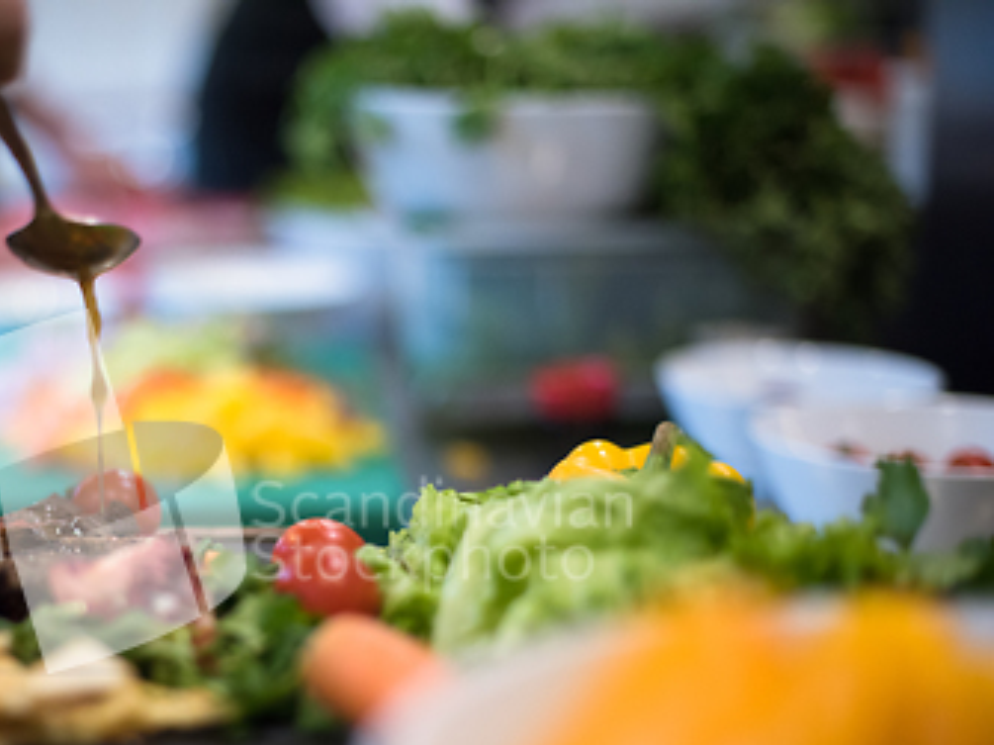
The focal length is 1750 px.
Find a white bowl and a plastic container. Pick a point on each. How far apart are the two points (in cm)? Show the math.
White bowl: at (508, 155), depth ~ 98.1 cm
Plastic container: at (553, 307), depth ~ 98.4 cm
Gap across the image ~ 8.8 cm
Depth gap = 98.4 - 98.1 = 0.3 cm
Total distance = sqrt(gap across the image**2 + depth gap**2) = sqrt(8.8**2 + 0.3**2) = 8.8 cm
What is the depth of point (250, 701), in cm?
53.5
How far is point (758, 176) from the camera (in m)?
0.985
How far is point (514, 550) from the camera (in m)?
0.548
